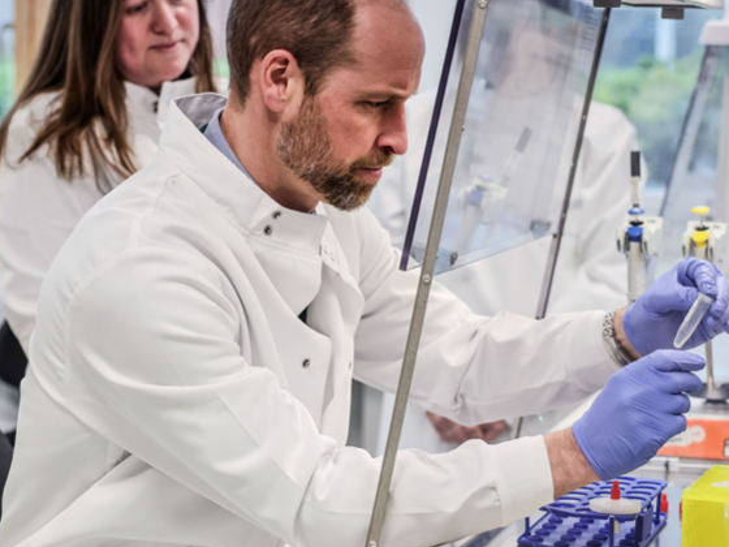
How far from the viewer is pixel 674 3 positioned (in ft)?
5.03

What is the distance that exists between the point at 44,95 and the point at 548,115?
107 centimetres

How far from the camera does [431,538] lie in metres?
1.26

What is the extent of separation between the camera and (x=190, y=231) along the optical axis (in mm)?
1351

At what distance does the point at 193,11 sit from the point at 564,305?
0.94 metres

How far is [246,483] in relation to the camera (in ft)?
4.04

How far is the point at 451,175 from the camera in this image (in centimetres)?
133

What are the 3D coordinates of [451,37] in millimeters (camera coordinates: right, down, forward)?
(97, -266, 1362)

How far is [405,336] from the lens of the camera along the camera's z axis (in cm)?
177

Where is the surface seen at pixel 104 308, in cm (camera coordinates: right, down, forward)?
(-27, 4, 128)

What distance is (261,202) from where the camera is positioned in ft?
4.60

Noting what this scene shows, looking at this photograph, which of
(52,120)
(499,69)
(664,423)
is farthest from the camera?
(52,120)

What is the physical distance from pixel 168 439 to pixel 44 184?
1.15 m

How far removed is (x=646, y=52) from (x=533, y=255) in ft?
5.43

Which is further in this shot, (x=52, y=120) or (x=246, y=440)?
(x=52, y=120)

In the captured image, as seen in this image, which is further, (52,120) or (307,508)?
(52,120)

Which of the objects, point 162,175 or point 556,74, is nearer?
point 162,175

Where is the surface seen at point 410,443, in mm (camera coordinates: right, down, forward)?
(55, 202, 1444)

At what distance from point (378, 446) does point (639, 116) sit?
1.16m

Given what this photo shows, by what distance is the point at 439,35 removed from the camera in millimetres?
3448

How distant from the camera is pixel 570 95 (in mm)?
1882

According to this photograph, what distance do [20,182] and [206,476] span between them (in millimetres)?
1213

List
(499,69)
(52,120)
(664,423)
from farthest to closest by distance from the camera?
(52,120) → (499,69) → (664,423)
